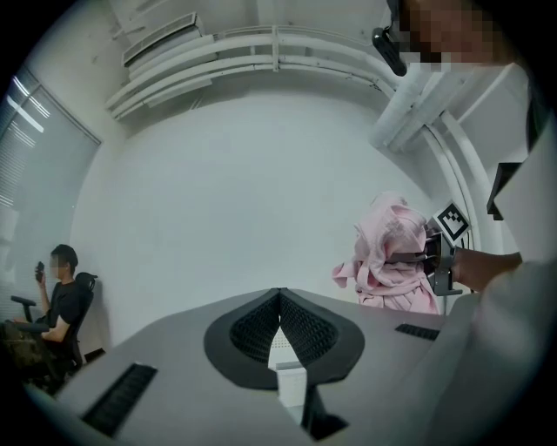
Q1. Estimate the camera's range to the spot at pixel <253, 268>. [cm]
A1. approx. 67.0 cm

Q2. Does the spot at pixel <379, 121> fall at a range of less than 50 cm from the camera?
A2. no

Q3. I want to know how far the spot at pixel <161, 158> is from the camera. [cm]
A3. approx. 82.7 cm

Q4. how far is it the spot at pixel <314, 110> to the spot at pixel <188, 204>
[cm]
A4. approx. 133.5 cm

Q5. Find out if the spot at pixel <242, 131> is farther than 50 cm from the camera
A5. yes

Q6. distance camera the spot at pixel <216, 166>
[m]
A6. approx. 0.806 m

